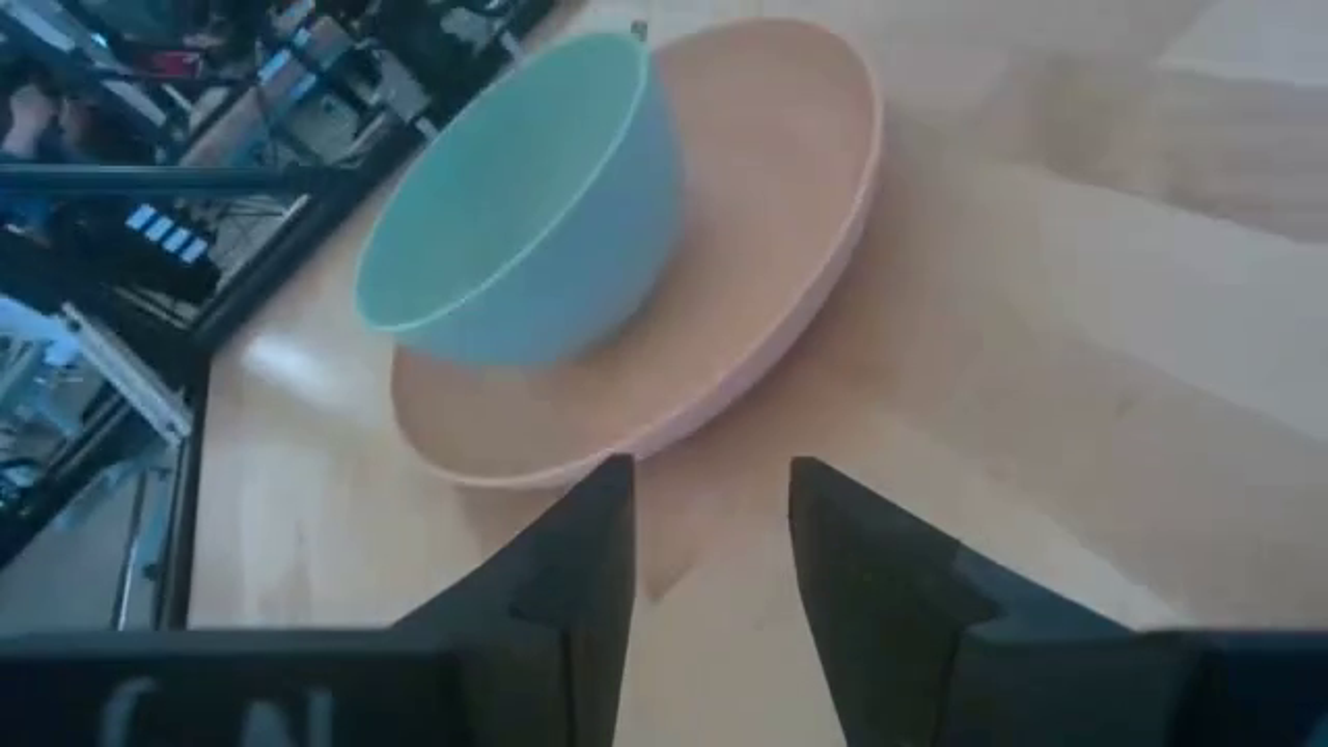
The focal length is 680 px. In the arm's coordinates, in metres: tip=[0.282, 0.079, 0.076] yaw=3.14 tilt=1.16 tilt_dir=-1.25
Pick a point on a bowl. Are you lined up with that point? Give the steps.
Bowl: pixel (523, 220)
Going straight down, the gripper lands at: (919, 641)
Error right in the picture ~ -0.124 m
Error up in the picture ~ 0.208 m
Picture right, in the arm's axes = (cos(yaw), sin(yaw)) = (cos(3.14), sin(3.14)) = (-1.000, 0.002)
Picture up, in the arm's axes = (-sin(yaw), cos(yaw)) = (-0.002, -1.000)
Move = error right * picture right + error up * picture up = -0.124 * (-1.000, 0.002) + 0.208 * (-0.002, -1.000) = (0.124, -0.208) m
Target = tip + move = (0.282, 0.079) + (0.124, -0.208) = (0.406, -0.129) m
Distance to move = sqrt(0.124**2 + (-0.208)**2) = 0.242 m
Lined up (within 0.02 m)? 0.242 >= 0.02, so no
